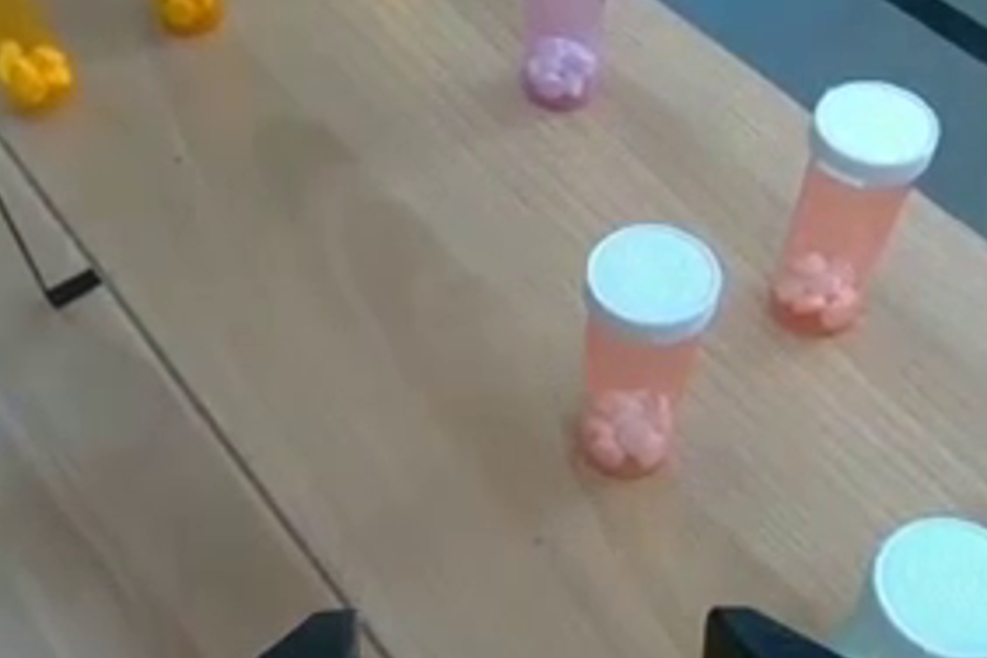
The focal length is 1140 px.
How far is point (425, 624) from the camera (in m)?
0.253
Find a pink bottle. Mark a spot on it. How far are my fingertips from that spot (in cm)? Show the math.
Where the fingertips would meet: pixel (553, 654), depth ≈ 10.9 cm
Pink bottle: pixel (876, 127), depth ≈ 24.2 cm
Forward = object depth − fingertip depth = 24.2 − 10.9 = 13.3 cm
Right of the fingertips ≈ 8.2 cm
Down from the fingertips ≈ -9.0 cm
Distance = √(forward² + right² + down²) = √(13.3² + 8.2² + (-9.0)²) = 18.0 cm
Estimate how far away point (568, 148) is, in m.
0.329
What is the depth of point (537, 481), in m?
0.271
